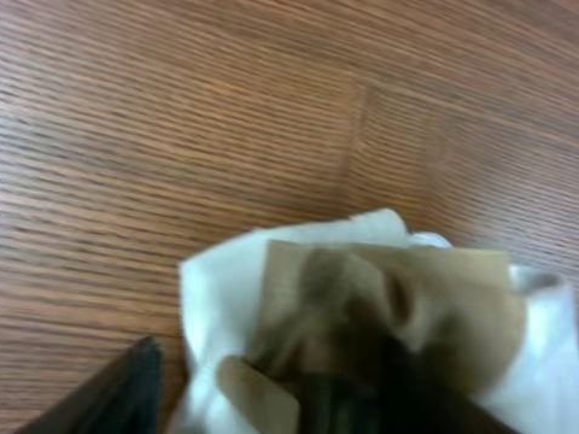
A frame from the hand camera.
Question: Camera-to-point at (103, 226) range?
Options: 8.9 in | 4.4 in | 18.3 in
Answer: 4.4 in

Question: How far is the point at (554, 158) from where the picture was taken?
Options: 11.2 in | 6.8 in | 4.2 in
Answer: 6.8 in

Question: Please identify which of the point at (352, 182) and the point at (450, 394) is nearest the camera.
Options: the point at (352, 182) | the point at (450, 394)
Answer: the point at (450, 394)

Question: Checking: how far is the point at (122, 412) from my camera right now?
Options: 5.9 in | 2.8 in | 12.7 in
Answer: 2.8 in

